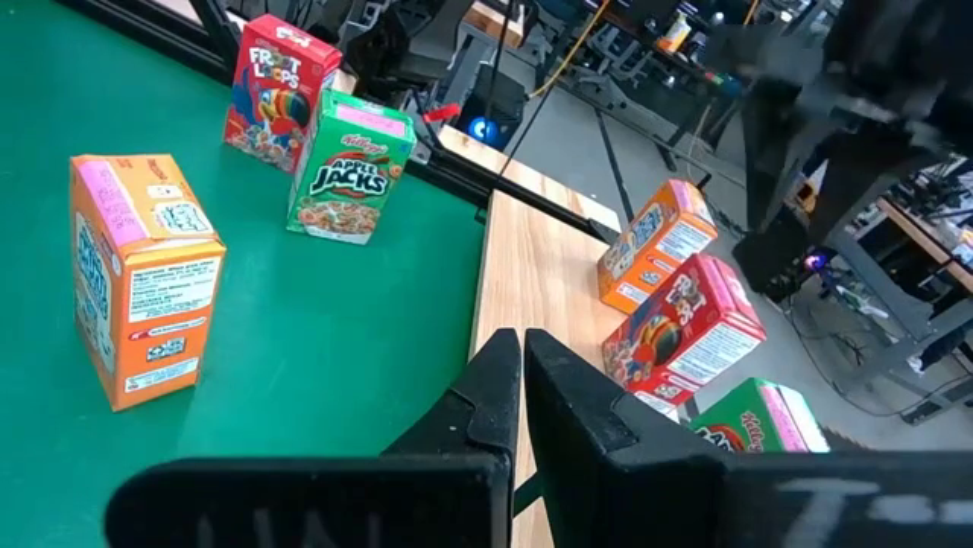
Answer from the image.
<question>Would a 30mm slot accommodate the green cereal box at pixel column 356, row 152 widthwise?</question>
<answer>no</answer>
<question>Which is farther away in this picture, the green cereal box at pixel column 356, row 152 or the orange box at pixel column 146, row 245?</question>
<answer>The green cereal box is further away.</answer>
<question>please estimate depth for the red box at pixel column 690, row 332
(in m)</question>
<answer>I'd estimate 0.353m.</answer>
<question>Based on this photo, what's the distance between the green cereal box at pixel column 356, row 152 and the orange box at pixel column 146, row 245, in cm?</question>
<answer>About 20.3cm.</answer>
